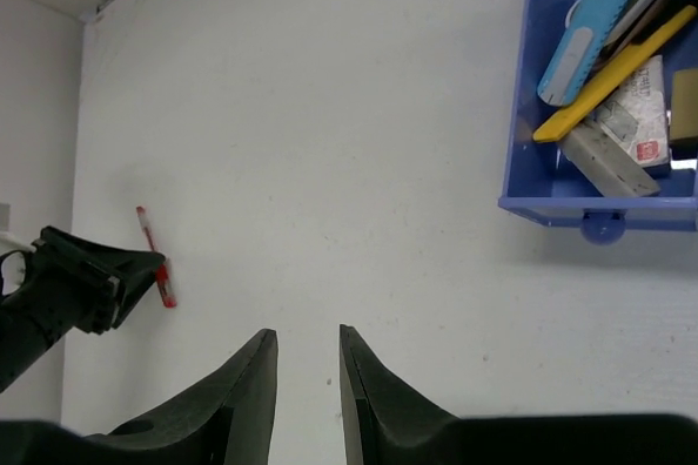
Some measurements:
Is the light blue pen at pixel 597,14 found on the right side of the jaws from the camera's view?
Answer:
yes
How far in front of the tool tip does the light blue pen at pixel 597,14 sit along the gripper's pointing direction, ignoring sideways offset? No need to be exact. Use a full sentence.
Answer:
Counting only the direction the gripper points, the light blue pen at pixel 597,14 is ahead of the jaw tips by 139 millimeters.
To center the gripper on the blue box at pixel 531,186, go left or right? Use a full sentence.
Answer:
The blue box at pixel 531,186 lies to the gripper's right.
Forward distance along the tool axis, fingertips to the red pen at pixel 163,276? No need to be exact. Use a full sentence.
Answer:
For the fingertips to be even with the red pen at pixel 163,276, the arm must advance 259 millimeters.
What's the left-right separation from the fingertips to the red pen at pixel 163,276? No need to be exact. Use a full sentence.
Answer:
The TCP must translate sideways to align with the red pen at pixel 163,276, by 176 millimeters to the left.
Is the blue box at pixel 531,186 beyond where the jaws end up after a 70 millimeters advance along their pointing direction?
Answer:
yes
